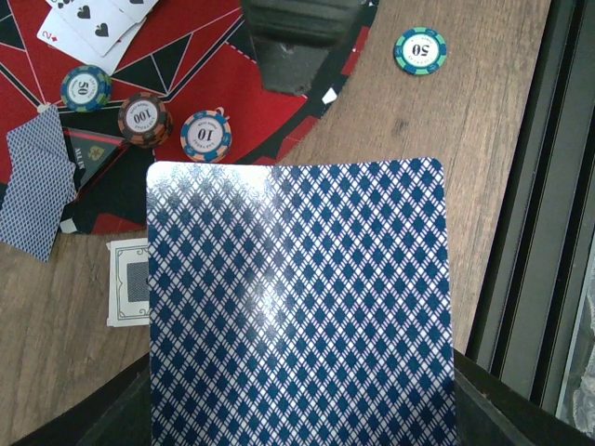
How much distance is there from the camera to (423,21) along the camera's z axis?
0.292 metres

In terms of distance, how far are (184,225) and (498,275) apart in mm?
258

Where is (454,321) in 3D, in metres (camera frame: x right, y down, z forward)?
(0.111, 0.069, 0.264)

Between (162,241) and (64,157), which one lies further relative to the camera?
(64,157)

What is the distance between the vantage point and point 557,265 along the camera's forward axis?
0.856 ft

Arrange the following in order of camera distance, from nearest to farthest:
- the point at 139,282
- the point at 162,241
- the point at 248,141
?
the point at 162,241, the point at 139,282, the point at 248,141

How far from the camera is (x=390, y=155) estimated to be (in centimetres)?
28.2

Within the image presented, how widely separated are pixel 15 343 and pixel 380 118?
347 millimetres

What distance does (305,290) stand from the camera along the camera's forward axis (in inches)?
2.82

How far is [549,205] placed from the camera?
266 mm

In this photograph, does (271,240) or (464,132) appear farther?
(464,132)

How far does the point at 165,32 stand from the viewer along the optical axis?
1.019ft

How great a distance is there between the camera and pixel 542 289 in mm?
260

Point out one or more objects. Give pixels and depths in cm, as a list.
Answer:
- single card [130, 283]: 27.0 cm

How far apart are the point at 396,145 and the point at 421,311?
0.231m

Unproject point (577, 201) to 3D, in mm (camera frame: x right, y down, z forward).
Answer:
(204, -18, 265)

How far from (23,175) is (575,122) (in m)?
0.441

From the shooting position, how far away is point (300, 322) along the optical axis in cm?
7.1
